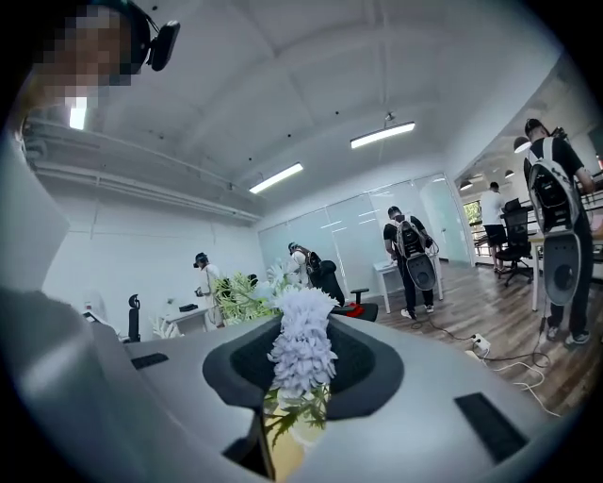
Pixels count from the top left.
Given the spot at pixel (244, 144) and the spot at pixel (381, 318), the farther one from the lens is the spot at pixel (244, 144).
Seen from the camera, the spot at pixel (399, 193) lies at a depth of 3.11 meters.
A string stretched from the spot at pixel (399, 193) to the spot at pixel (381, 318) would measure 2.93 meters.
The spot at pixel (382, 260) and the spot at pixel (244, 144) sit about 4.22 meters from each other.
Looking through the camera, the spot at pixel (332, 213) is about 3.73 meters away.
